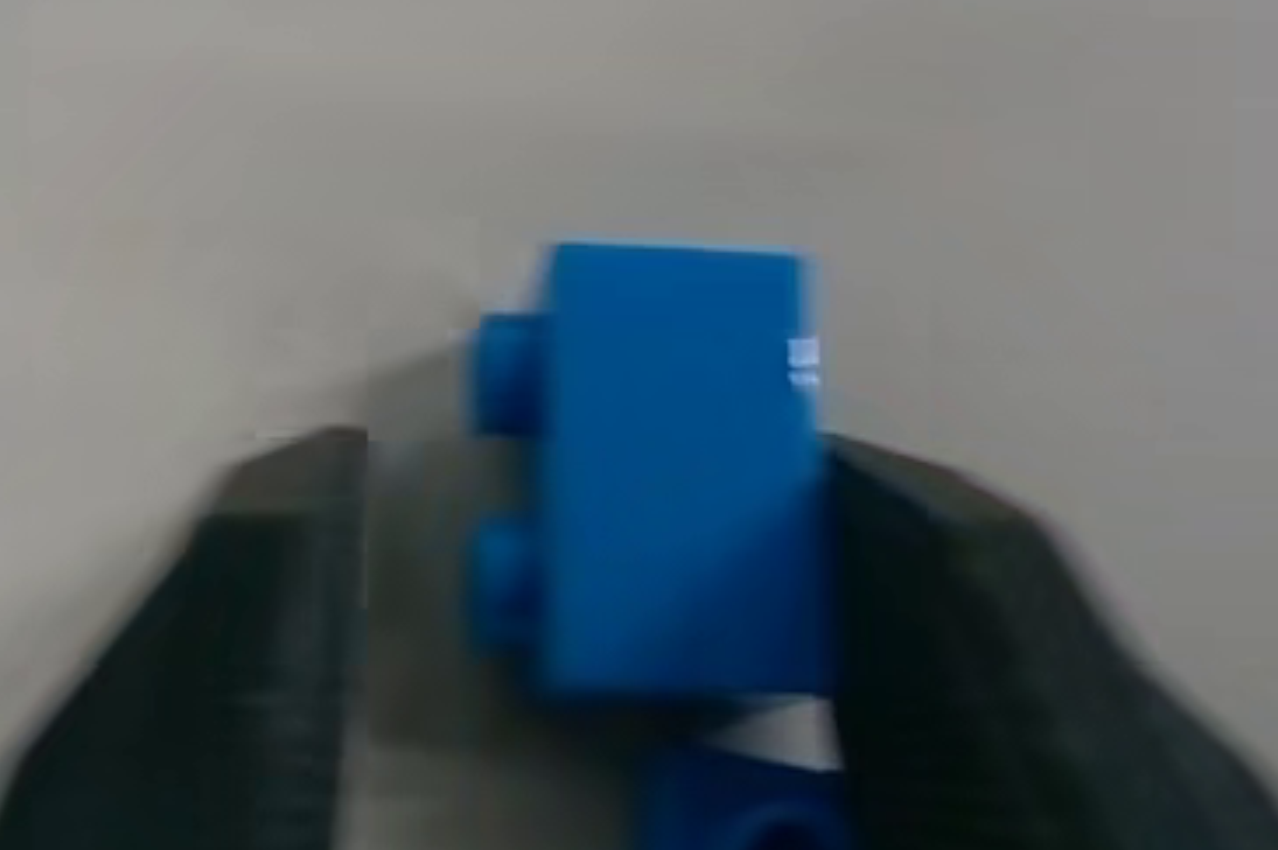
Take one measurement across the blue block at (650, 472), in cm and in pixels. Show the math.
Actual span: about 2.0 cm
Edges: (530, 472), (824, 472)
Span in the image = 824 - 530 = 294 px
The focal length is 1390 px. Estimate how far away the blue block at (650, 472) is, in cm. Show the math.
Distance = focal length * actual span / span in the image = 1390 * 2.0 / 294 = 9.5 cm
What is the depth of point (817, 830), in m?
0.091
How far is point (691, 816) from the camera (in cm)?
9.2
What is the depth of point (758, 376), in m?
0.098
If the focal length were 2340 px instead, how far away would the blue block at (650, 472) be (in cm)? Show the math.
Distance = focal length * actual span / span in the image = 2340 * 2.0 / 294 = 15.9 cm
